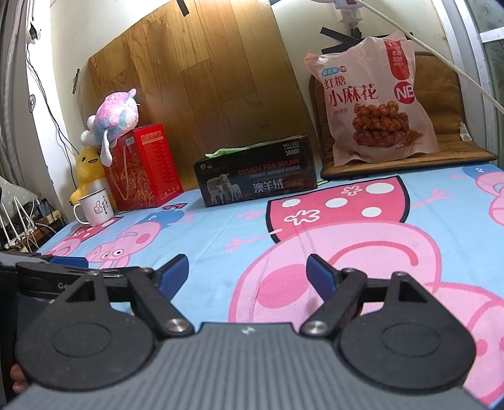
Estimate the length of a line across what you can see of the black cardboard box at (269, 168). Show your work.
True size ~ 19.7 cm
Edge pixels: (198, 183), (313, 160)
Size in the image = sqrt((313 - 198)**2 + (183 - 160)**2) = 117 px
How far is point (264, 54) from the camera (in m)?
0.427
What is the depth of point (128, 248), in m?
0.334
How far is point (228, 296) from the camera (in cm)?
18.1
